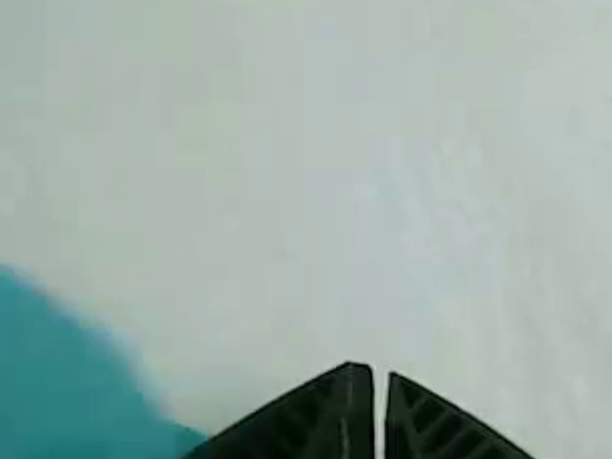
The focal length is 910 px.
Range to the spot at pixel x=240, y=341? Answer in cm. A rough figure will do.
Approximately 19 centimeters.

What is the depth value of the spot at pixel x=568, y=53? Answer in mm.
Close to 198 millimeters.

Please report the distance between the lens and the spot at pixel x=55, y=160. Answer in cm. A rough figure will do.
The spot at pixel x=55, y=160 sits about 23 centimeters away.

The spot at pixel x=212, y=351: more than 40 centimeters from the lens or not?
no

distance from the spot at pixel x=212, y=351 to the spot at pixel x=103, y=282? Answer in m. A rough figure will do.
It comes to 0.03 meters.

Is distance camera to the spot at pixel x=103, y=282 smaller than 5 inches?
no

